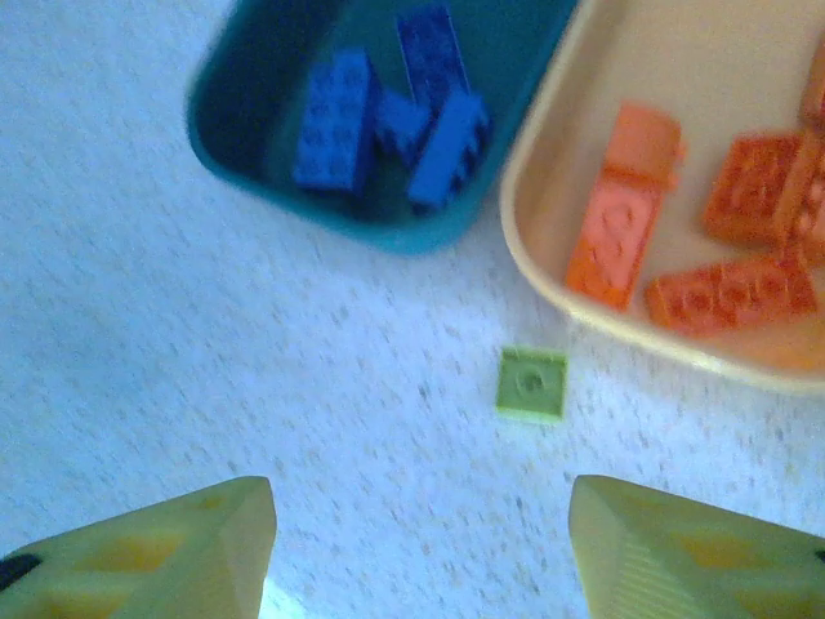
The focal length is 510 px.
After img = np.fliplr(img), which side of the orange brick at (x=763, y=289) is the lime green lego at (x=531, y=374) on, left or right?

right

Taking the orange brick at (x=763, y=289) as zero, is the gripper's sideways error toward the camera's left or right?

left

